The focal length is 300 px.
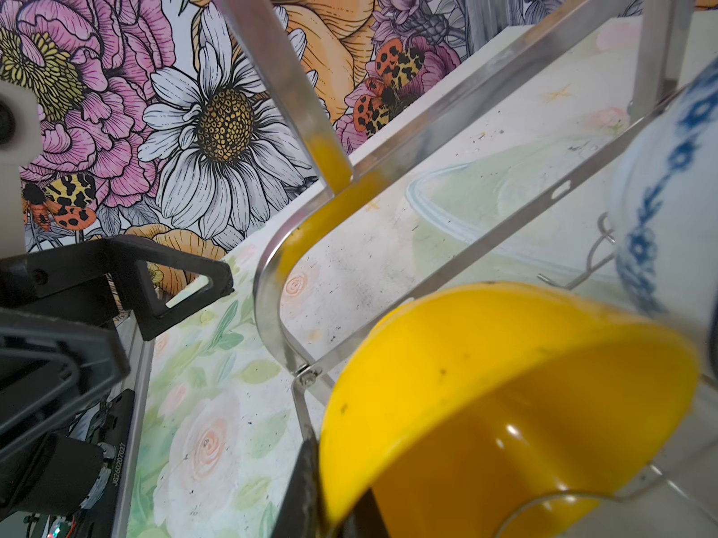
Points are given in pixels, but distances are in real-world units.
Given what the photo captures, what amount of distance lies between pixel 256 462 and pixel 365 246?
8.68 inches

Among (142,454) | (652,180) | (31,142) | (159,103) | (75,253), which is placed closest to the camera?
(652,180)

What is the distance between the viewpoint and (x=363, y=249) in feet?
1.108

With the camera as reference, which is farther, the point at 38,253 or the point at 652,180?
the point at 38,253

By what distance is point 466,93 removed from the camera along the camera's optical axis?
0.415 feet

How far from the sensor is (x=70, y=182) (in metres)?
0.408

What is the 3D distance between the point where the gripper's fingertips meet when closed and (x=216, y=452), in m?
0.228

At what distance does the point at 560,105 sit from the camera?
13.36 inches

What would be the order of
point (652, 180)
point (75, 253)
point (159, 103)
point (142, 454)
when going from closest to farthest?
point (652, 180)
point (75, 253)
point (142, 454)
point (159, 103)

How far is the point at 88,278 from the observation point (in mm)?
156

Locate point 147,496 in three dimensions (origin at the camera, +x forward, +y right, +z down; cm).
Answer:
(25.9, -20.3, 20.5)

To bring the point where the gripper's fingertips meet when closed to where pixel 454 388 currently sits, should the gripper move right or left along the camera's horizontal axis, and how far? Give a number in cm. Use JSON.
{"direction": "right", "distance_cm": 2.8}

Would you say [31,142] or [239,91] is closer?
[31,142]

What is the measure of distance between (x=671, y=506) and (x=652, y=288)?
0.111 metres

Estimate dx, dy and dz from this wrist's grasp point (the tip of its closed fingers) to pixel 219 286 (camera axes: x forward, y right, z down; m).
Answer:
(0.088, -0.076, -0.044)

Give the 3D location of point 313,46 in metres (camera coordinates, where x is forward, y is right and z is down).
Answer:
(0.465, -0.072, -0.311)

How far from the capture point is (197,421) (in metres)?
0.289

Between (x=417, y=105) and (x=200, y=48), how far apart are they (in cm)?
31.8

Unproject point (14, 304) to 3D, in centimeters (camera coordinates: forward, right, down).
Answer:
(12.3, -16.0, 1.5)

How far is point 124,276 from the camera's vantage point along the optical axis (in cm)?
17.5

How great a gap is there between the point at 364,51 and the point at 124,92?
0.356 meters

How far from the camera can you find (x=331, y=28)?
465mm

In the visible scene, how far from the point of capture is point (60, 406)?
0.082 meters

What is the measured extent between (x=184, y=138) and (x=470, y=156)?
15.97 inches

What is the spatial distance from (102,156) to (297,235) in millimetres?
472

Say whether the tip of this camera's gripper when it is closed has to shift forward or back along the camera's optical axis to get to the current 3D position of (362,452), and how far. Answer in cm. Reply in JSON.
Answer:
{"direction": "back", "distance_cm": 3.1}
